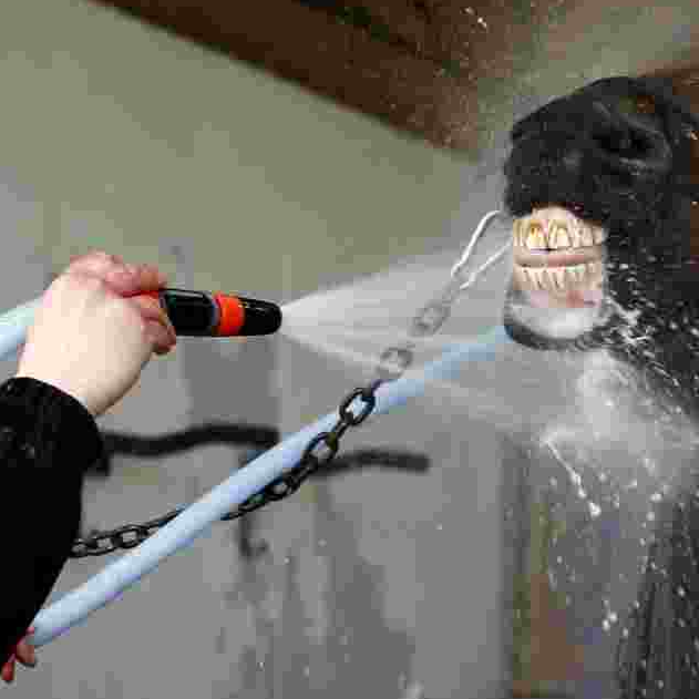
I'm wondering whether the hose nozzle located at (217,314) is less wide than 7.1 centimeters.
Yep
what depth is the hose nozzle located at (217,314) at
110.9 centimeters
